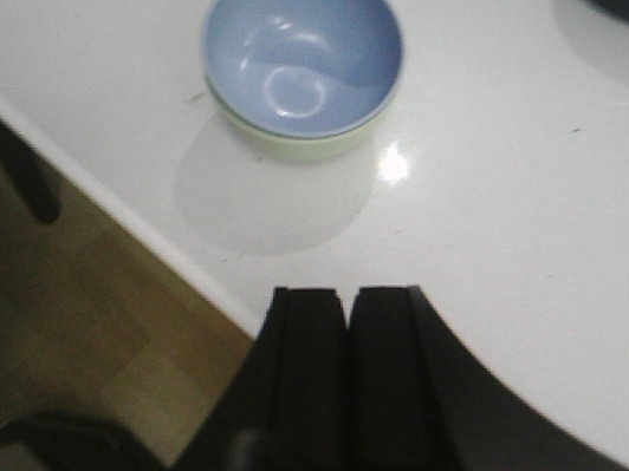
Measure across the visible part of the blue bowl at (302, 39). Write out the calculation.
Physical size ≈ 13.2 cm
Edge pixels: (202, 49), (401, 49)
Apparent size = 401 − 202 = 199 px
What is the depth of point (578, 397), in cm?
34.7
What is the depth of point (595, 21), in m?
0.515
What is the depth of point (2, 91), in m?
0.439
